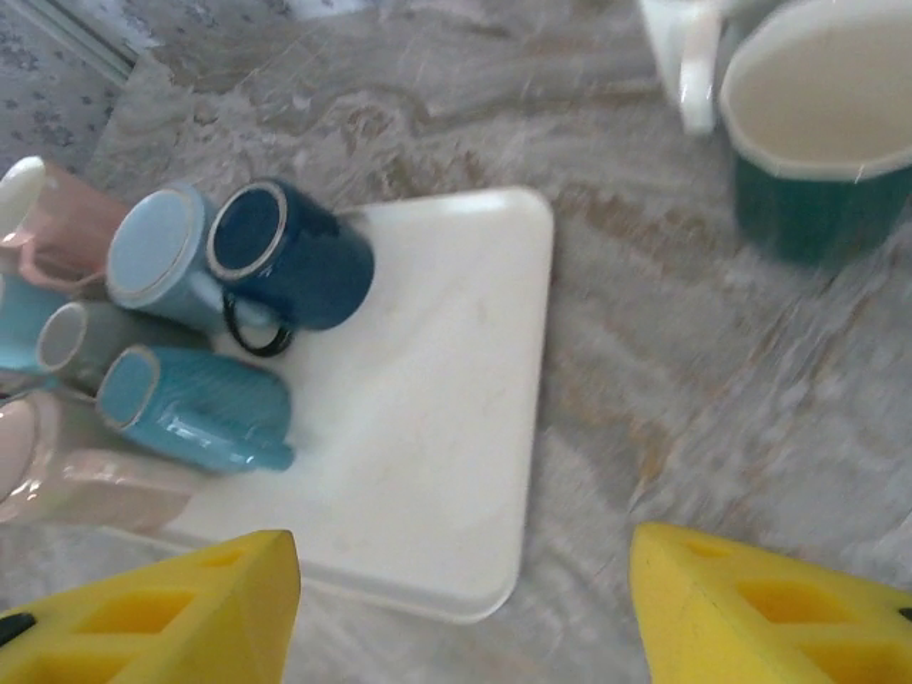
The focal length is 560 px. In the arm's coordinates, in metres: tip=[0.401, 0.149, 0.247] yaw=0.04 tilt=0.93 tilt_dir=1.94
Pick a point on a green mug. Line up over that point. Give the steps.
Green mug: pixel (815, 99)
Going straight down, the gripper lands at: (640, 574)
Offset right in the picture ≈ 0.107 m
Offset up in the picture ≈ 0.170 m
Picture right, in the arm's axes = (cos(yaw), sin(yaw)) = (cos(0.04), sin(0.04)) = (0.999, 0.040)
Picture up, in the arm's axes = (-sin(yaw), cos(yaw)) = (-0.040, 0.999)
Move = offset right · picture right + offset up · picture up = 0.107 · (0.999, 0.040) + 0.170 · (-0.040, 0.999) = (0.100, 0.174) m
Goal = tip + move = (0.401, 0.149) + (0.100, 0.174) = (0.501, 0.323) m
Length of the move = √(0.100² + 0.174²) = 0.201 m
Already lined up (within 0.02 m)? 0.201 ≥ 0.02, so no
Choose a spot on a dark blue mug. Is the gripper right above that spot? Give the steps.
Dark blue mug: pixel (280, 252)
Going straight down, the gripper lands at: (640, 574)
Offset right in the picture ≈ -0.180 m
Offset up in the picture ≈ 0.190 m
Picture right, in the arm's axes = (cos(yaw), sin(yaw)) = (cos(0.04), sin(0.04)) = (0.999, 0.040)
Picture up, in the arm's axes = (-sin(yaw), cos(yaw)) = (-0.040, 0.999)
Move = offset right · picture right + offset up · picture up = -0.180 · (0.999, 0.040) + 0.190 · (-0.040, 0.999) = (-0.187, 0.183) m
Goal = tip + move = (0.401, 0.149) + (-0.187, 0.183) = (0.214, 0.332) m
Length of the move = √((-0.187)² + 0.183²) = 0.262 m
Lined up (within 0.02 m)? 0.262 ≥ 0.02, so no
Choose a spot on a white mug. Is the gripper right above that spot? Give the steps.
White mug: pixel (694, 34)
Going straight down, the gripper lands at: (640, 574)
Offset right in the picture ≈ 0.071 m
Offset up in the picture ≈ 0.219 m
Picture right, in the arm's axes = (cos(yaw), sin(yaw)) = (cos(0.04), sin(0.04)) = (0.999, 0.040)
Picture up, in the arm's axes = (-sin(yaw), cos(yaw)) = (-0.040, 0.999)
Move = offset right · picture right + offset up · picture up = 0.071 · (0.999, 0.040) + 0.219 · (-0.040, 0.999) = (0.062, 0.222) m
Goal = tip + move = (0.401, 0.149) + (0.062, 0.222) = (0.463, 0.371) m
Length of the move = √(0.062² + 0.222²) = 0.230 m
Lined up (within 0.02 m)? 0.230 ≥ 0.02, so no
